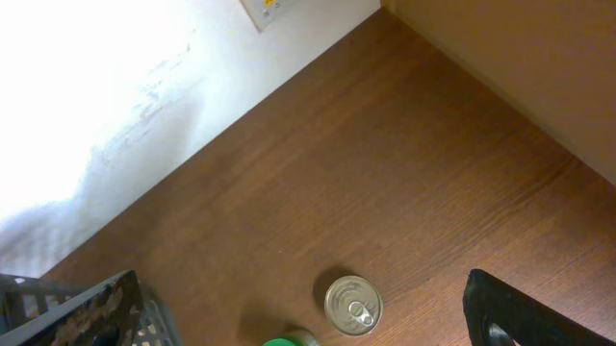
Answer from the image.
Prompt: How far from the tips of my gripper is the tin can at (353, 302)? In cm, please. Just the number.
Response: 35.2

